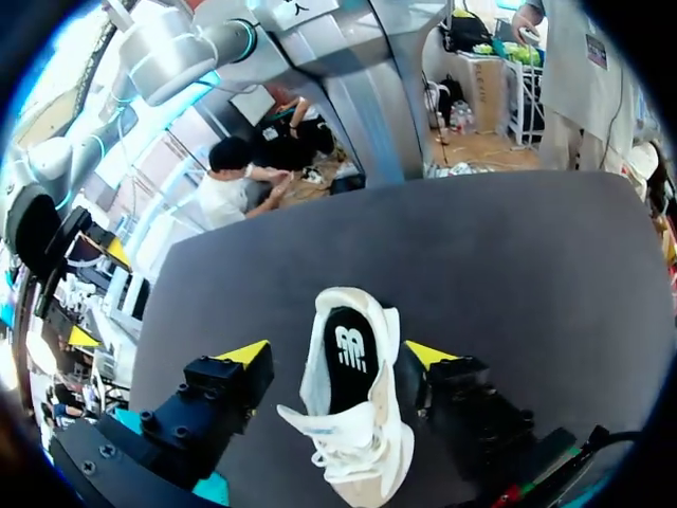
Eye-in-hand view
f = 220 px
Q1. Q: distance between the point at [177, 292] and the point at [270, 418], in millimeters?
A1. About 527 millimetres

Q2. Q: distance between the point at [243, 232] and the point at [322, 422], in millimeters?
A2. About 533 millimetres

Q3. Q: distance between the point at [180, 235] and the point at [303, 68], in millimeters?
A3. About 1412 millimetres

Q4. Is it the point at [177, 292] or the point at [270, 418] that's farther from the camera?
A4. The point at [177, 292]

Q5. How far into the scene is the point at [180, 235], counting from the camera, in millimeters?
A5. About 1310 millimetres

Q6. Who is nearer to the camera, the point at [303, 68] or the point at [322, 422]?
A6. The point at [322, 422]

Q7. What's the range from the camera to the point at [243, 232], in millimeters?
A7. About 568 millimetres

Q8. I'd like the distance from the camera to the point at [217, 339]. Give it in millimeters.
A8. About 411 millimetres

